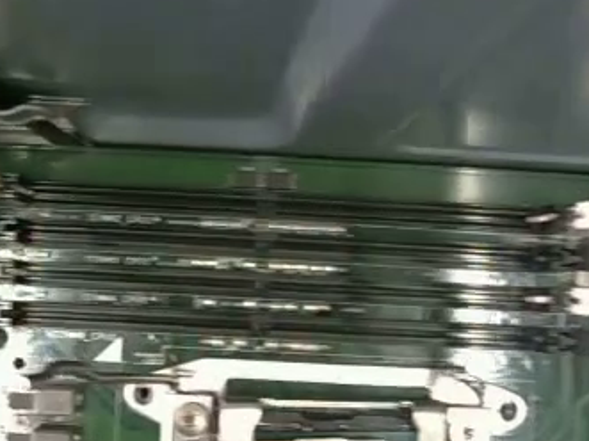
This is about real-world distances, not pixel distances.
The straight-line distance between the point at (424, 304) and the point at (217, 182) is 62mm.
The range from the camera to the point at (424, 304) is 185mm.
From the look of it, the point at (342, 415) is 176mm from the camera.
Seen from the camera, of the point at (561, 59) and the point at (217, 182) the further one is the point at (217, 182).
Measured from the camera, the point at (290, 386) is 178mm away.
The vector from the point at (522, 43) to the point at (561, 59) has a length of 10mm.
